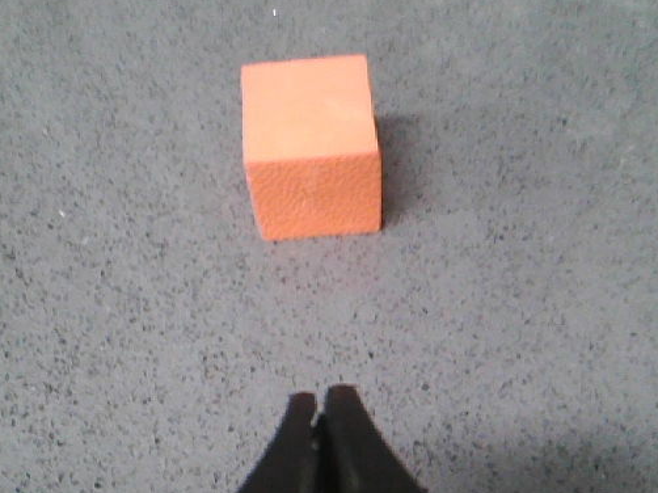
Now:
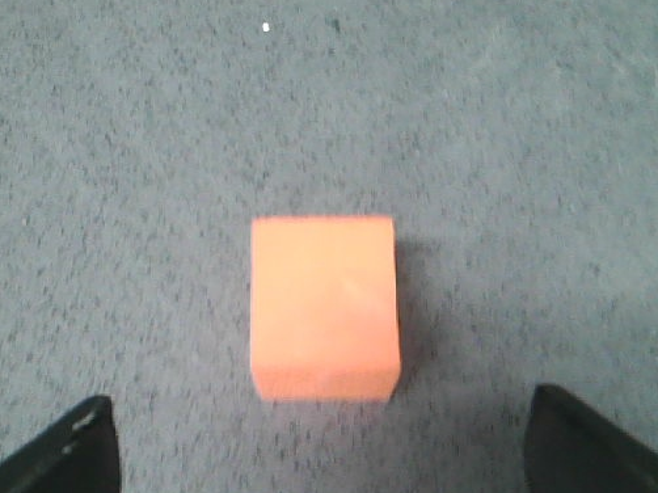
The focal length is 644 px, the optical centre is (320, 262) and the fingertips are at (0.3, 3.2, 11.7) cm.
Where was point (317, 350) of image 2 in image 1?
[303, 146]
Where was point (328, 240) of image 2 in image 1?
[309, 72]
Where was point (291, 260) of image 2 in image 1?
[277, 88]
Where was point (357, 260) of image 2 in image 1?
[335, 84]
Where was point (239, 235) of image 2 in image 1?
[236, 125]
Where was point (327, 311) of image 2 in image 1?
[310, 118]
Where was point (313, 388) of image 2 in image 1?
[307, 210]
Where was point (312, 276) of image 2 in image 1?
[296, 97]
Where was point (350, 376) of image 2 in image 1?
[335, 169]
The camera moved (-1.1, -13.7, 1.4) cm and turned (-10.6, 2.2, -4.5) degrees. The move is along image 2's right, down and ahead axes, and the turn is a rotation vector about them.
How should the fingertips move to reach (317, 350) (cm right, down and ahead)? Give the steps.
Same point in image 1: (303, 146)
Lens distortion: small
With the camera's turn undone = (303, 146) rotated by (10.6, -2.2, 4.5) degrees = (291, 15)
Parallax in y = 15 - 350 = -335 px
Pixels from centre = 15 - 262 = -247 px
Depth = (focal length * move down - pixels from centre * move ahead) / parallax = (644 * (-13.7) - (-247) * 1.4) / (-335) = (-8822.8 - (-345.8)) / (-335) = -8477 / (-335) = 25.3 cm
Right of the camera = (x - centre x) * depth / focal length = (317 - 320) * 25.3 / 644 = -0.1 cm
Down from the camera = (y - centre y) * depth / focal length = (350 - 262) * 25.3 / 644 = 3.5 cm
Offset = (right, down, depth) - fingertips = (-0.1, 3.5, 25.3) - (0.3, 3.2, 11.7) = (-0.4, 0.3, 13.6) cm
Is that point where the fingertips would close? no
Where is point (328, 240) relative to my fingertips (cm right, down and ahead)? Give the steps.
Same point in image 1: (309, 72)
Lens distortion: small
With the camera's turn undone = (309, 72) rotated by (10.6, -2.2, 4.5) degrees = (303, -68)
Parallax in y = -68 - 240 = -308 px
Pixels from centre = -68 - 262 = -330 px
Depth = (focal length * move down - pixels from centre * move ahead) / parallax = (644 * (-13.7) - (-330) * 1.4) / (-308) = (-8822.8 - (-462)) / (-308) = -8360.8 / (-308) = 27.1 cm
Right of the camera = (x - centre x) * depth / focal length = (328 - 320) * 27.1 / 644 = 0.3 cm
Down from the camera = (y - centre y) * depth / focal length = (240 - 262) * 27.1 / 644 = -0.9 cm
Offset = (right, down, depth) - fingertips = (0.3, -0.9, 27.1) - (0.3, 3.2, 11.7) = (0.0, -4.1, 15.4) cm
Is that point where the fingertips would close? no
